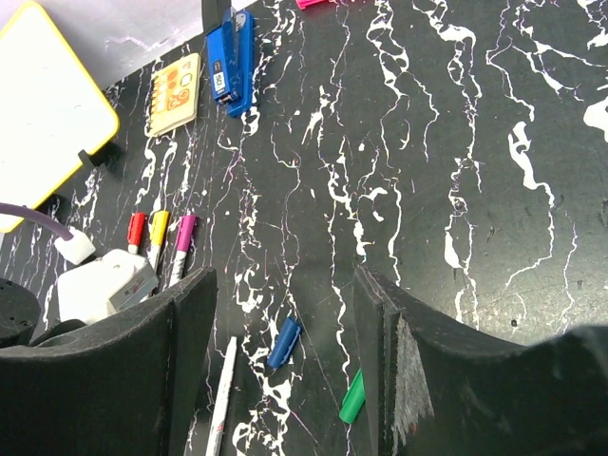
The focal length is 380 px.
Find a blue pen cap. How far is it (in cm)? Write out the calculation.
Position in the image: (290, 332)
Edge pixels: (274, 368), (296, 320)
Span in pixels = √((296 - 274)² + (368 - 320)²) = 53 px
True span ≈ 4.3 cm
Distance from the camera = focal length · true span / span in pixels = 380 · 4.3 / 53 = 30.8 cm
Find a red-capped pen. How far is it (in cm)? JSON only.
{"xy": [138, 218], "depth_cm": 45.6}
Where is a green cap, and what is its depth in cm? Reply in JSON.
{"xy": [353, 401], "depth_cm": 26.2}
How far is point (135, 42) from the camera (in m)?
0.566
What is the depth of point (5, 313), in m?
0.185
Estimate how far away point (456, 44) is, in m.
0.309
